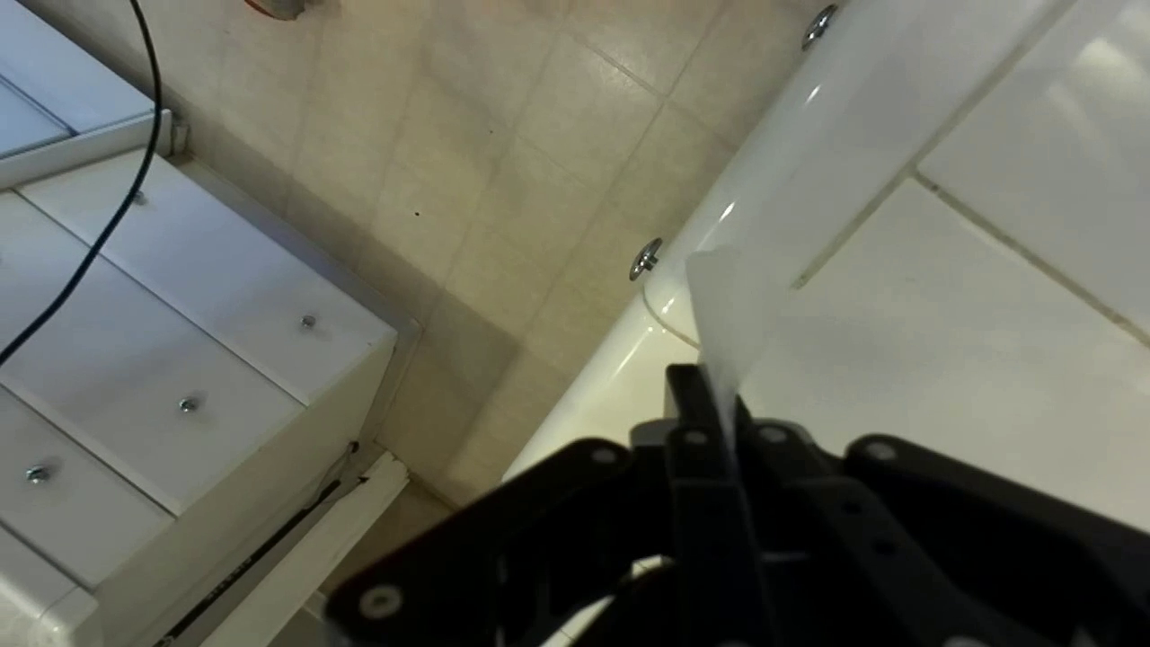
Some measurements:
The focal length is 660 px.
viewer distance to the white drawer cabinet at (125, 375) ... 121.5 cm
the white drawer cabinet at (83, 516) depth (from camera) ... 104.5 cm
